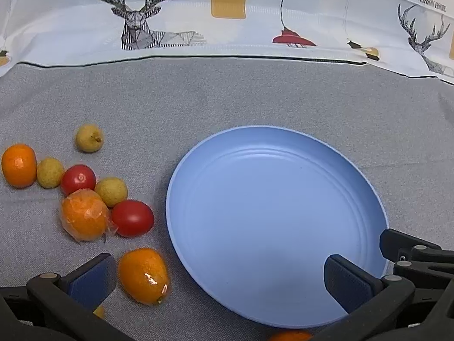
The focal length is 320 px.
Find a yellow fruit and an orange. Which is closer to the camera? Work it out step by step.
Yellow fruit: at (112, 189), depth ≈ 25.3 cm
Orange: at (143, 275), depth ≈ 20.6 cm
Compare the depths: 20.6 < 25.3
Closer: orange
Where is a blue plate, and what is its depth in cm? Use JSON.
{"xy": [260, 203], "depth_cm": 28.8}
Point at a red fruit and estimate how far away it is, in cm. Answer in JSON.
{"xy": [79, 176], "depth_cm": 24.7}
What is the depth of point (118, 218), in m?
0.240
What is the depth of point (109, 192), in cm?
25.2
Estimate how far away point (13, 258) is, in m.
0.215
